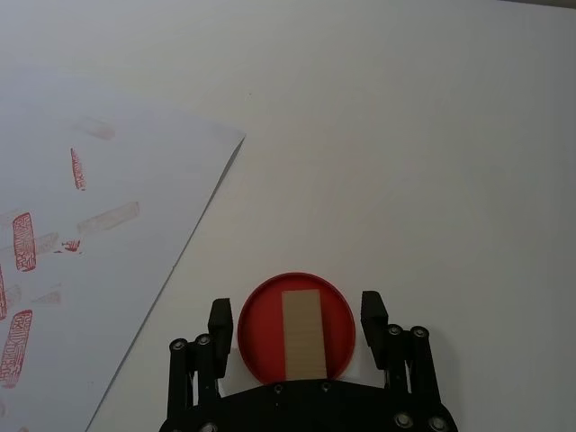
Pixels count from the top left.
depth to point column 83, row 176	25 centimetres.
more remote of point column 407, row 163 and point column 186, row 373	Point column 407, row 163.
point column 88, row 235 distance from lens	23 centimetres.
